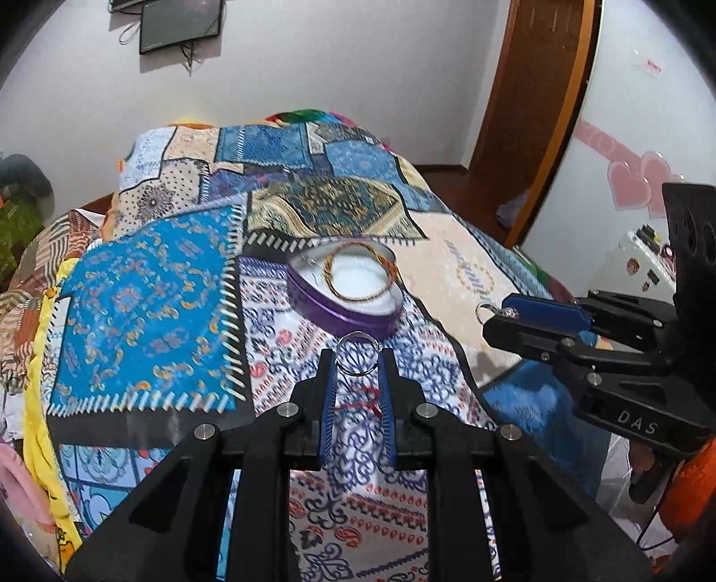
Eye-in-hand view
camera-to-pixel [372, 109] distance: 1441 millimetres
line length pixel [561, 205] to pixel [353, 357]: 1247 millimetres
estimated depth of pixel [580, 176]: 810 millimetres
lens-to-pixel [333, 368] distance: 102 millimetres
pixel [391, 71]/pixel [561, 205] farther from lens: pixel [391, 71]
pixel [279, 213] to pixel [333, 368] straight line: 234 millimetres
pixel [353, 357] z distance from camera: 203 millimetres
